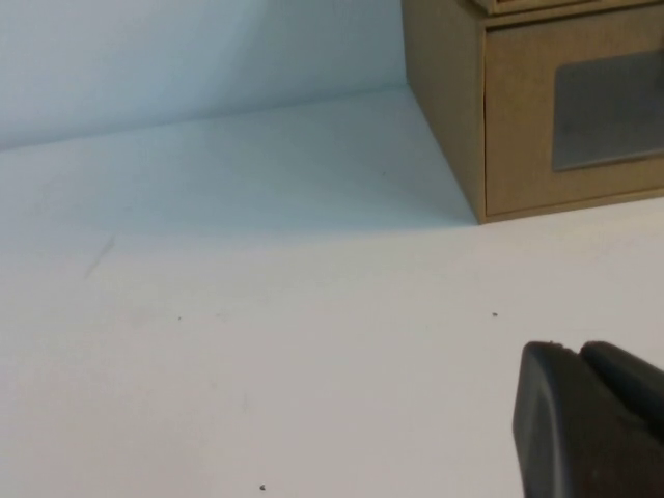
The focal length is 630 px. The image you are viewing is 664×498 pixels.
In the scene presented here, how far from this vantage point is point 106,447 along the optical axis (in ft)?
1.082

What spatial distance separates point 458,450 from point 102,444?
0.183 metres

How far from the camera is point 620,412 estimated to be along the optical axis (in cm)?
8.8

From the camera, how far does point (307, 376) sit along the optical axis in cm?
35.5

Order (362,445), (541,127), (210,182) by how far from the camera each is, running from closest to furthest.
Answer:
1. (362,445)
2. (541,127)
3. (210,182)

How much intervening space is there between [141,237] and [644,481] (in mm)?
481

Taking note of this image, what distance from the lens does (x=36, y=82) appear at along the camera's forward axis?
27.27 inches

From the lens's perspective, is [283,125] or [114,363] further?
[283,125]

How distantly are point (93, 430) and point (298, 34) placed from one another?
1.650 feet

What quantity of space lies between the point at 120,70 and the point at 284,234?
34.3 centimetres

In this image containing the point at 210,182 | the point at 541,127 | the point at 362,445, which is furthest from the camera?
the point at 210,182

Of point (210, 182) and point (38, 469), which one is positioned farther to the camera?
point (210, 182)

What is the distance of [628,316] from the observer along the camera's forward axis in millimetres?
363

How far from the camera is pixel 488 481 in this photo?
286 mm

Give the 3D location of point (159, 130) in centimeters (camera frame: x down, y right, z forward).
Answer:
(-14.5, -18.9, 71.9)

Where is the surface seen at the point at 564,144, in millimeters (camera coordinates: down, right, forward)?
(-77, 164, 433)

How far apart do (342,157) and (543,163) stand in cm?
20.8

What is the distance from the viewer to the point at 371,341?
37.2cm

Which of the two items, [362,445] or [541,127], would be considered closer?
[362,445]

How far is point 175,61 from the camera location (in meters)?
0.701

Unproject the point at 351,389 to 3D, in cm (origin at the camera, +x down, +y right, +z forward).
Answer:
(7.2, 1.4, 34.3)

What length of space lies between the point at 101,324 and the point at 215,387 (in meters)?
0.110

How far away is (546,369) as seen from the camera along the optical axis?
0.332ft
